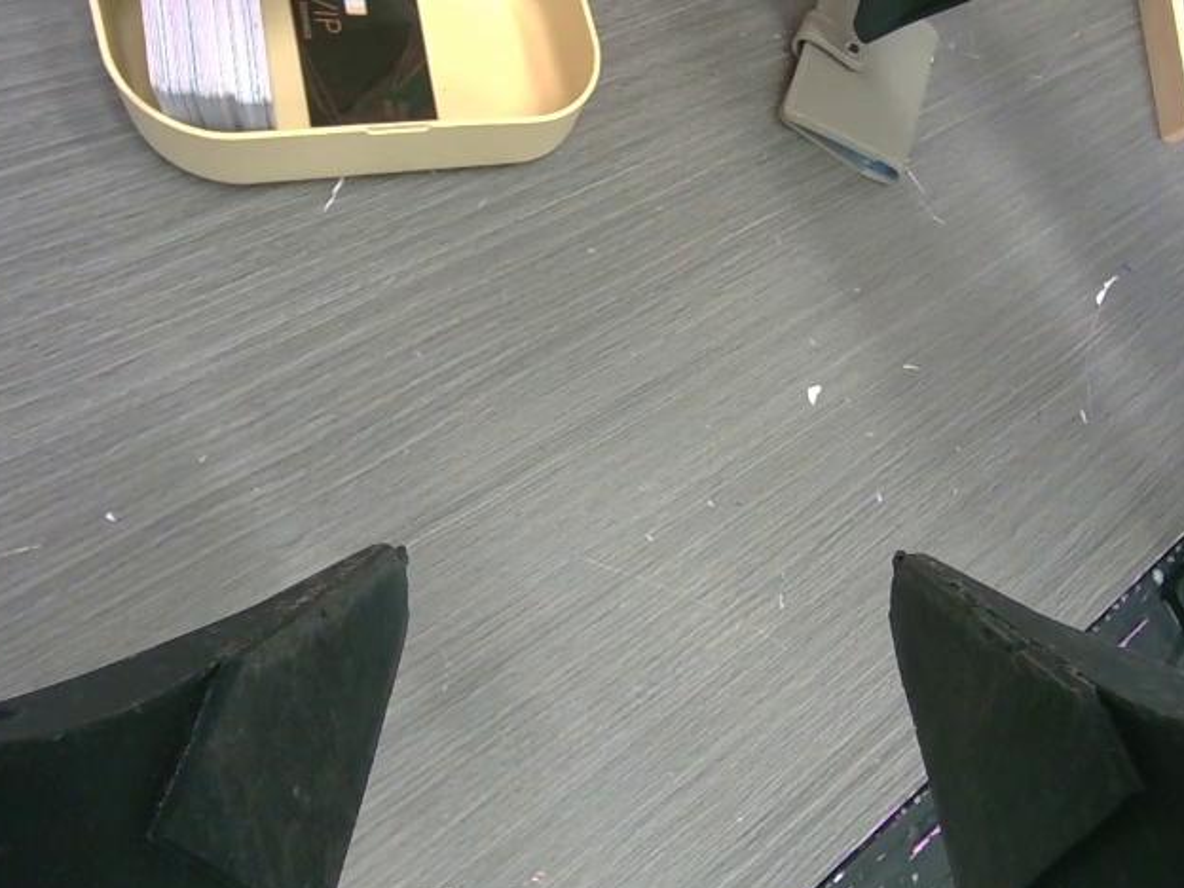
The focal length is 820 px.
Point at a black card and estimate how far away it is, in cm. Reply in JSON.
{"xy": [361, 42], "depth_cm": 34.3}
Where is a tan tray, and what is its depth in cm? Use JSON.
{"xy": [511, 48], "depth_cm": 37.5}
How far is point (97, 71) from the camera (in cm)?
32.1
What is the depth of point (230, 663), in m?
0.088
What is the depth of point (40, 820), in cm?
6.1
